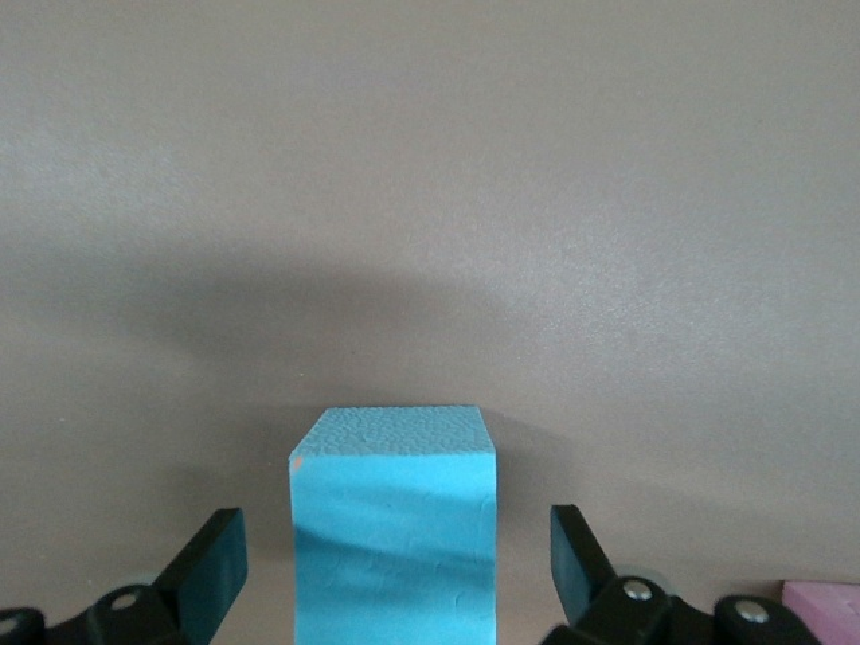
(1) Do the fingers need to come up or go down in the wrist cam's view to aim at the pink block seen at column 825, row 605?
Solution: Down
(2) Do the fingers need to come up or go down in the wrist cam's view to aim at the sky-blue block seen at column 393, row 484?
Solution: Up
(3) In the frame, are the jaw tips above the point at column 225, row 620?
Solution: Yes
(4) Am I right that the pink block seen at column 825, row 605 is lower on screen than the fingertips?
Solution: Yes
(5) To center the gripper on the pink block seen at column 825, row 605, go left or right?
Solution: Right
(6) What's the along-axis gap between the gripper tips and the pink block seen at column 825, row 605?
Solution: 0.022 m
